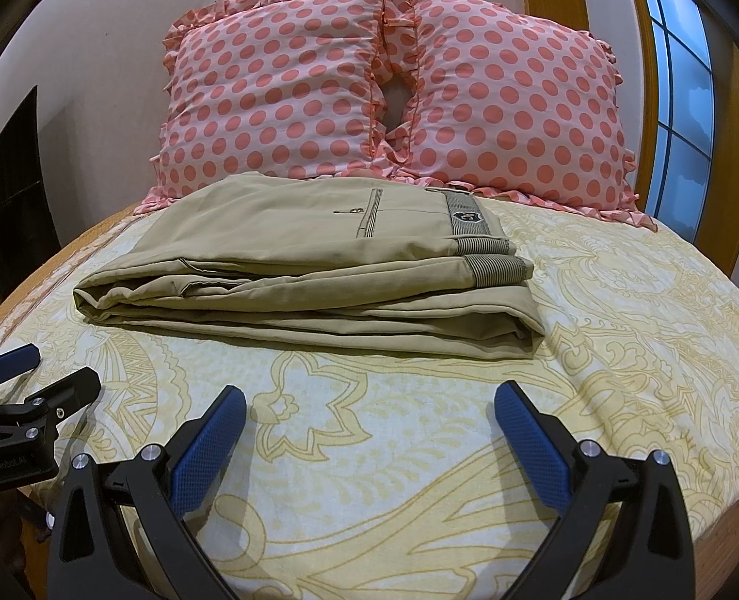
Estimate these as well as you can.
does the surface at (554,323) sit closer to the lens than the surface at (292,402) does
Yes or no?
no
What depth would a depth sensor at the camera report for the surface at (505,408)?
About 9.6 centimeters from the camera.
So how far is the surface at (558,493) from the surface at (503,480)?
It comes to 3.0 centimeters.
what's the real distance the surface at (505,408) to the surface at (247,98)
About 52.2 centimeters, straight-line.
How far does the camera sit from the surface at (558,493)?
That's 5.5 centimeters.
Report the depth value at the surface at (503,480).
The surface at (503,480) sits about 8.2 centimeters away.
From where this photo was taken, how far away is the surface at (247,98)?
Estimated at 37.3 centimeters.
